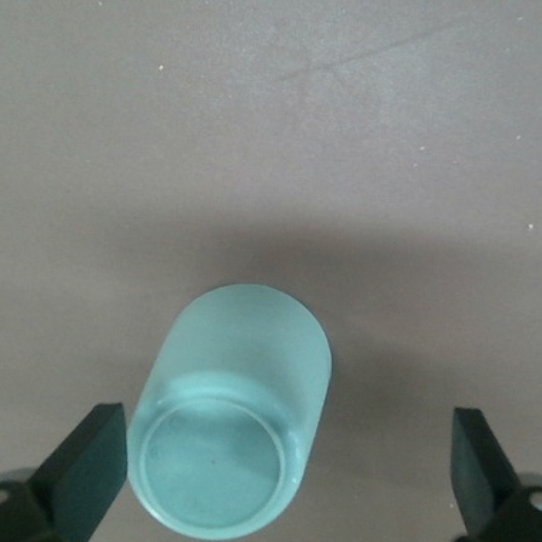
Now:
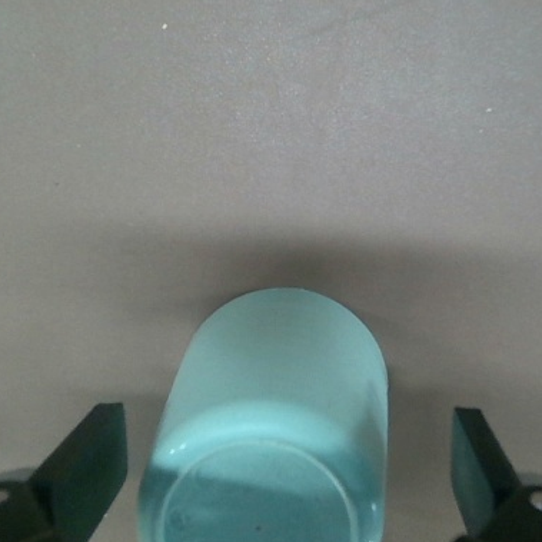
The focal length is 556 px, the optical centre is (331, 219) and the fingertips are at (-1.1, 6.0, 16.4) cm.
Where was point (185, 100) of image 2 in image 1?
[176, 129]
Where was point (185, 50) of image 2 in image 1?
[177, 88]
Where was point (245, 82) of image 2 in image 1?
[225, 116]
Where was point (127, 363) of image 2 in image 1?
[121, 338]
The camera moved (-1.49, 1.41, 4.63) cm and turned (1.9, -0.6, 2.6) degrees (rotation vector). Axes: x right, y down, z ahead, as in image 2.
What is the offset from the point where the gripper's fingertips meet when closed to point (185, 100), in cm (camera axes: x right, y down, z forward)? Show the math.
In image 1: (176, 129)
Lens distortion: small
Corrected for the turn = (176, 129) rotated by (-1.9, 0.6, -2.6) degrees = (179, 155)
Shift in y = 155 - 100 = 55 px
Pixels from centre = 155 - 219 = -64 px
Depth = (focal length * move down - pixels from centre * move ahead) / shift = (556 * 1.41 - (-64) * 4.63) / 55 = (783.96 - (-296.32)) / 55 = 1080.28 / 55 = 19.6 cm
Right of the camera = (x - centre x) * depth / focal length = (185 - 331) * 19.6 / 556 = -5.1 cm
Down from the camera = (y - centre y) * depth / focal length = (100 - 219) * 19.6 / 556 = -4.2 cm
Offset = (right, down, depth) - fingertips = (-5.1, -4.2, 19.6) - (-1.1, 6.0, 16.4) = (-4.0, -10.2, 3.2) cm
Is that point where the fingertips would close? no
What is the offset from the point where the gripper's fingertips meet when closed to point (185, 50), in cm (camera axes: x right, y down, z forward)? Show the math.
In image 1: (177, 88)
Lens distortion: small
Corrected for the turn = (177, 88) rotated by (-1.9, 0.6, -2.6) degrees = (179, 115)
Shift in y = 115 - 50 = 65 px
Pixels from centre = 115 - 219 = -104 px
Depth = (focal length * move down - pixels from centre * move ahead) / shift = (556 * 1.41 - (-104) * 4.63) / 65 = (783.96 - (-481.52)) / 65 = 1265.48 / 65 = 19.5 cm
Right of the camera = (x - centre x) * depth / focal length = (185 - 331) * 19.5 / 556 = -5.1 cm
Down from the camera = (y - centre y) * depth / focal length = (50 - 219) * 19.5 / 556 = -5.9 cm
Offset = (right, down, depth) - fingertips = (-5.1, -5.9, 19.5) - (-1.1, 6.0, 16.4) = (-4.0, -11.9, 3.1) cm
Is that point where the fingertips would close? no
